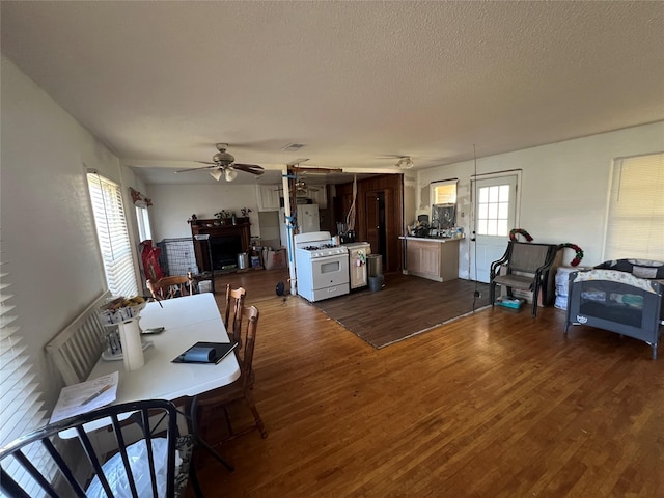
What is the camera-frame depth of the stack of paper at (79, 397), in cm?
119.6
